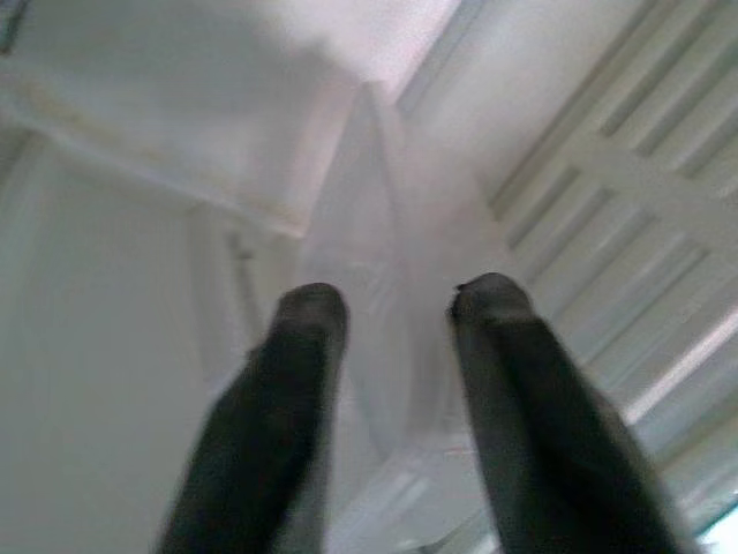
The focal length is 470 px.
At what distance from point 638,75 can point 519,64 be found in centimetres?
8.6

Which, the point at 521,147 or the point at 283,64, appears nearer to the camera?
the point at 283,64

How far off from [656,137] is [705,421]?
18.2 cm

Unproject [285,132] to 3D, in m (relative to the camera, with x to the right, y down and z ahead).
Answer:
(-0.054, -0.091, 0.297)

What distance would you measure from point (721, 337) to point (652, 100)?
16.7 cm

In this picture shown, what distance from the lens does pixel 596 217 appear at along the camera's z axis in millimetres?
321

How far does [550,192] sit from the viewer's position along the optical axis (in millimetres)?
354

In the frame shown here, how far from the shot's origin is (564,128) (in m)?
0.36

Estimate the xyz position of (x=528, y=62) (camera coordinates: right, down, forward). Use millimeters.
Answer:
(111, -147, 322)

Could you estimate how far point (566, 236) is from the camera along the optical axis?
0.33m

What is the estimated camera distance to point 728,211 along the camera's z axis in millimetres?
263

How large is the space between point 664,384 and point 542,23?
23.9 cm

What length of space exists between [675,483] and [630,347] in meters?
0.07

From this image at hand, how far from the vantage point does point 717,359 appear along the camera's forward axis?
0.24 metres

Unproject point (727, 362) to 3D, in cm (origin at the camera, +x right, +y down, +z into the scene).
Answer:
(18.7, 4.7, 24.2)

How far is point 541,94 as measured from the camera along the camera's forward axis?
1.117 ft

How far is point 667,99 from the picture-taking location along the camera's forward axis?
309mm

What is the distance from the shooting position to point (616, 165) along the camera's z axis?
32.1 cm

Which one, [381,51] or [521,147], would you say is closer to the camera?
[381,51]

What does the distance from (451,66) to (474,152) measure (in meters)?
0.07
